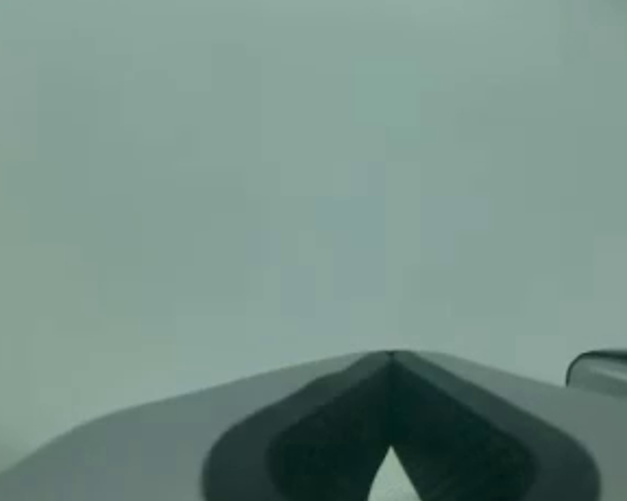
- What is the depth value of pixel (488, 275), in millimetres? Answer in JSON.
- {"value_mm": 400}
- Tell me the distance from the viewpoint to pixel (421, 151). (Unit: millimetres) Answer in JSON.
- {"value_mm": 374}
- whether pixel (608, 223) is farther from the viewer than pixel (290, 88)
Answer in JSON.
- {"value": true}
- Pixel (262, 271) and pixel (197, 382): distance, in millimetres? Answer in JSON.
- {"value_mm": 152}
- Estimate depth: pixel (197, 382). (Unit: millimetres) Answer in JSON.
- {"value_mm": 383}
